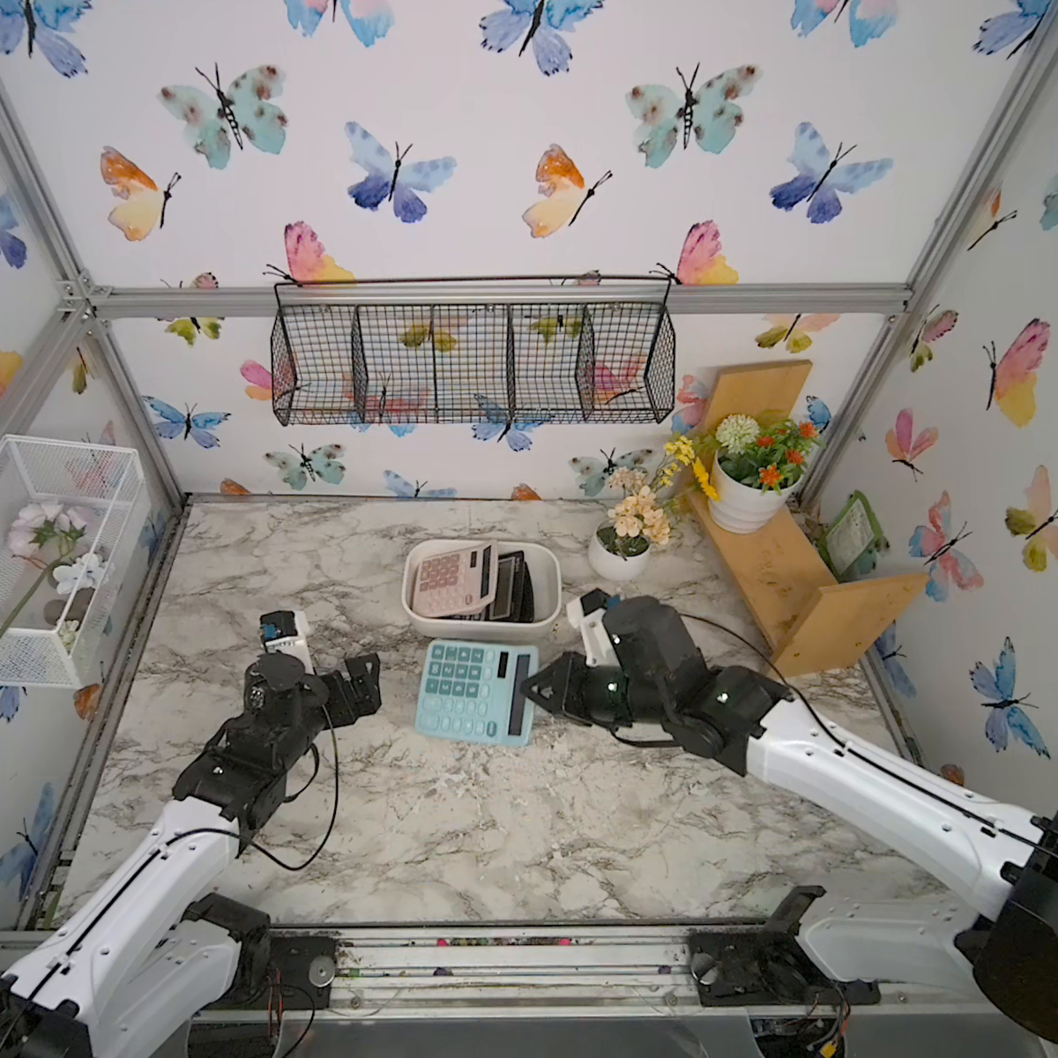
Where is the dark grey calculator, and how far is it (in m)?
(514, 595), 1.013 m
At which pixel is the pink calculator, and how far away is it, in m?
(458, 580), 1.042 m
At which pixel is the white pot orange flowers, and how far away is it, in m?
(756, 465), 1.005 m
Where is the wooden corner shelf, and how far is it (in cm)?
(785, 581), 102.7 cm
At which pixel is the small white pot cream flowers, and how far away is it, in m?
(623, 546), 1.090 m
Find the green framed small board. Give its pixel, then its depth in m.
(854, 532), 1.129 m
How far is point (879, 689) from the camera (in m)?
1.02
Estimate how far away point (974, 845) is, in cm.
43.1
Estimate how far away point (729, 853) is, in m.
0.84
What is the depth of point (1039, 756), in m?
0.77
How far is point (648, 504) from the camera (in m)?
0.97
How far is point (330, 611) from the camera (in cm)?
107.7
